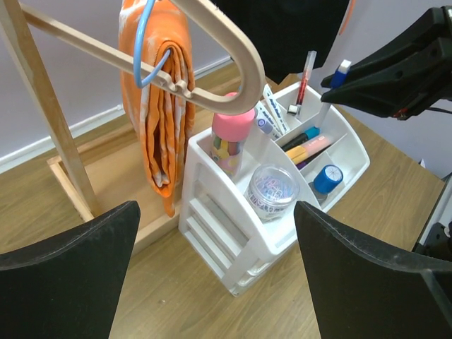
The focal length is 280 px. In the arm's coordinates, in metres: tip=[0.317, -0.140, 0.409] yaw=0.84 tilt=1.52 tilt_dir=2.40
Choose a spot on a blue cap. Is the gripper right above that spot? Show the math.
Blue cap: pixel (330, 176)
Where the gripper would land: (185, 322)
Gap right in the image ≈ 0.154 m
Gap up in the image ≈ 0.125 m
Image right, in the arm's axes = (cos(yaw), sin(yaw)) = (cos(0.84), sin(0.84)) = (0.667, 0.745)
Image up, in the arm's axes = (-sin(yaw), cos(yaw)) = (-0.745, 0.667)
Move = gap right × image right + gap up × image up = 0.154 × (0.667, 0.745) + 0.125 × (-0.745, 0.667) = (0.010, 0.198) m
Target = tip + move = (0.317, -0.140) + (0.010, 0.198) = (0.327, 0.058) m
Length of the move = √(0.010² + 0.198²) = 0.198 m
Lined up (within 0.02 m)? 0.198 ≥ 0.02, so no
